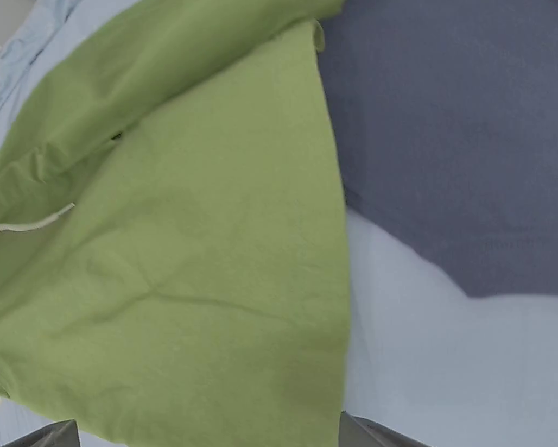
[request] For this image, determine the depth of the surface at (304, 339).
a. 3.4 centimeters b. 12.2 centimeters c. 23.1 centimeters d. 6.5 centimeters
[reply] b
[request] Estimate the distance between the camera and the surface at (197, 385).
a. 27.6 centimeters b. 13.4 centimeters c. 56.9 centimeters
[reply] b
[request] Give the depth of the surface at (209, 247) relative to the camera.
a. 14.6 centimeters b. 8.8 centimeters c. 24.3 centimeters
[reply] a
